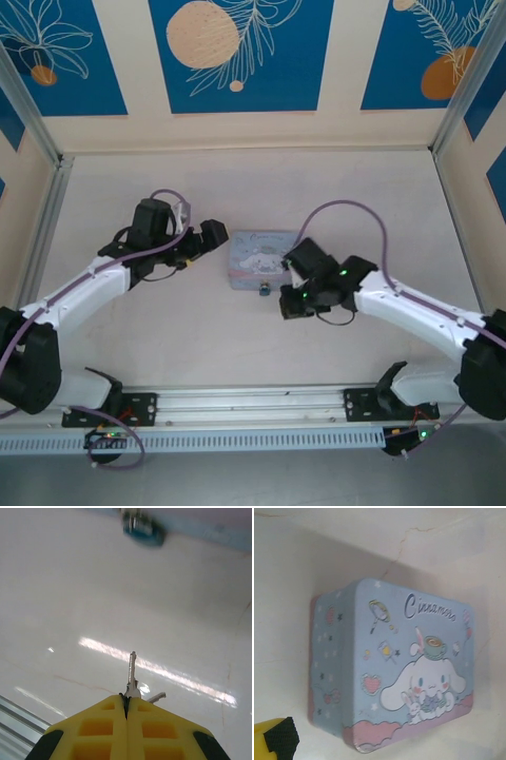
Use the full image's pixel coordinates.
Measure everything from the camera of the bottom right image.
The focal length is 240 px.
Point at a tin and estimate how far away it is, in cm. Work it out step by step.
Pixel: (397, 671)
Endpoints: (390, 743), (392, 583)
Apparent size = sqrt((392 - 390)**2 + (743 - 583)**2) = 160 px
True size ~ 12.7 cm
Distance from the camera = focal length * true size / apparent size = 240 * 12.7 / 160 = 19.1 cm
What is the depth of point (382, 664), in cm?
18.4
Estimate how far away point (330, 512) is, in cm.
23.7
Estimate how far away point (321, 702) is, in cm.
19.8
